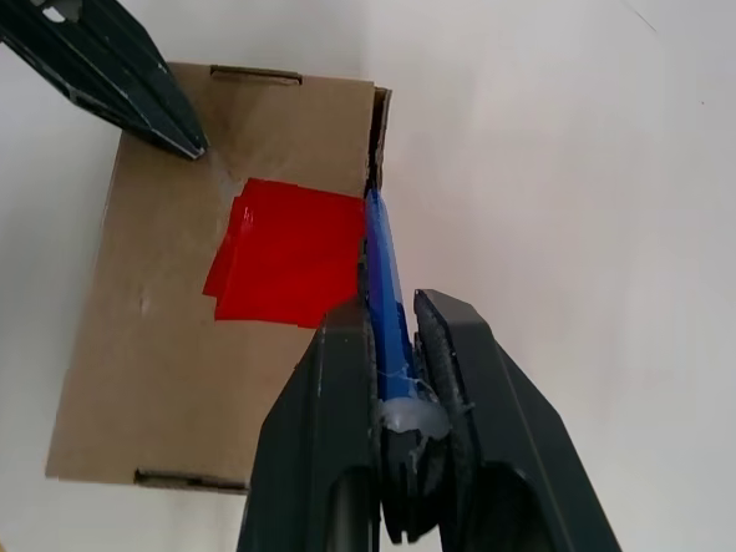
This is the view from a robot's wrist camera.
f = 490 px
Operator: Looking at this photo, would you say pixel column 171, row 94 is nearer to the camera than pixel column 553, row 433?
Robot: no
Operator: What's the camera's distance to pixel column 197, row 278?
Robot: The camera is 0.143m from pixel column 197, row 278.
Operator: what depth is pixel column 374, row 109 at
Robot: It's about 0.163m away.
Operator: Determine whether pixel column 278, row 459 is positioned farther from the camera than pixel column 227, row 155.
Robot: no
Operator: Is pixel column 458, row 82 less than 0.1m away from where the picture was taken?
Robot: no
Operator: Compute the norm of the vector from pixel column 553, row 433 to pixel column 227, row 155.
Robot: approx 0.131m
